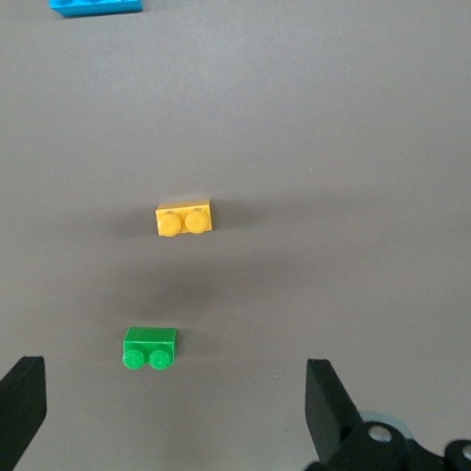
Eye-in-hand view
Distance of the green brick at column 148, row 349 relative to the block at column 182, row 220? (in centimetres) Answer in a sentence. The real-world distance between the block at column 182, row 220 and the green brick at column 148, row 349 is approximately 16.8 cm.
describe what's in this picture Three toy building bricks, one blue and cut off at the top edge, one yellow and one green, lie on a grey surface, with black gripper fingers at the bottom corners.
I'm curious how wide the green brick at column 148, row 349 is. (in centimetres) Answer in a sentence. In reality, the green brick at column 148, row 349 is 6.7 cm wide.
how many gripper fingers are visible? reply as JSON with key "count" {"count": 2}
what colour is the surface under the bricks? Plain grey
